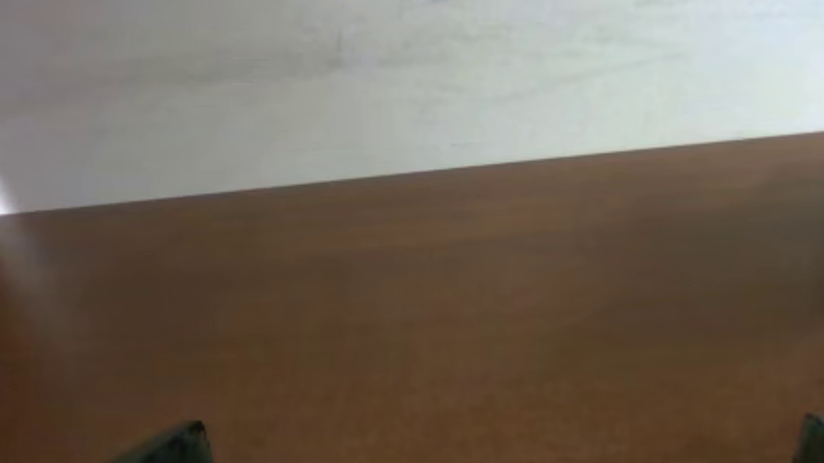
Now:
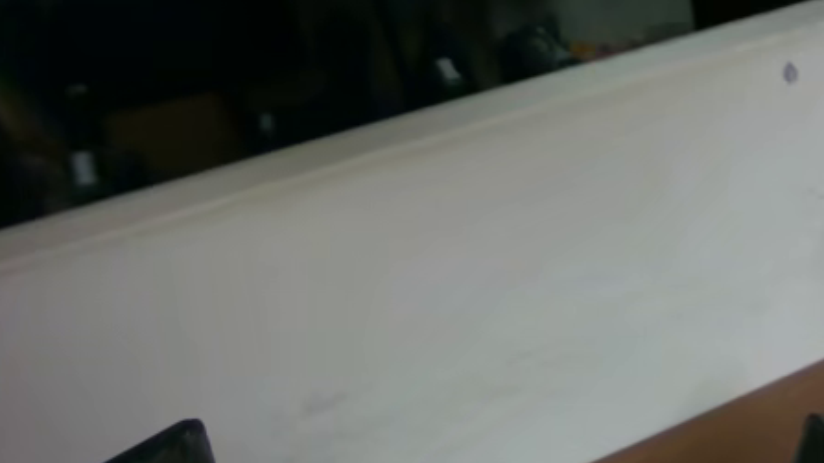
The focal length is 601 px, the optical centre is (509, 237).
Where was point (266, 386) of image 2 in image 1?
out of view
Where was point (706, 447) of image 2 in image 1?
[810, 153]
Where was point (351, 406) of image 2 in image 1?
[471, 5]
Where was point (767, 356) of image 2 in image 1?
out of view
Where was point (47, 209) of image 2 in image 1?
out of view
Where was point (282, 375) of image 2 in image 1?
out of view
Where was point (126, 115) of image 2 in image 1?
out of view
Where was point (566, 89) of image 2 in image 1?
out of view
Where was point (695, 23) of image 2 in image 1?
out of view
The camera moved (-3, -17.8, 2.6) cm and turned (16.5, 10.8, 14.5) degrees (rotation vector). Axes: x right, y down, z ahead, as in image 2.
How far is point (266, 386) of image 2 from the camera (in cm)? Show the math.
Same point in image 1: out of view, so can't triangulate
Depth ~ 51.8 cm
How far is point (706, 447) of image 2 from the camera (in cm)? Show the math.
Same point in image 1: (810, 153)
Lens distortion: small
Without the rotation = (810, 153) rotated by (-16.5, -10.8, -14.5) degrees = (670, 272)
Parallax in y = 272 - 447 = -175 px
Pixels from centre = 272 - 237 = 35 px
Depth = (focal length * move down - pixels from centre * move ahead) / parallax = (601 * (-17.8) - 35 * 2.6) / (-175) = (-10697.8 - 91) / (-175) = -10788.8 / (-175) = 61.7 cm
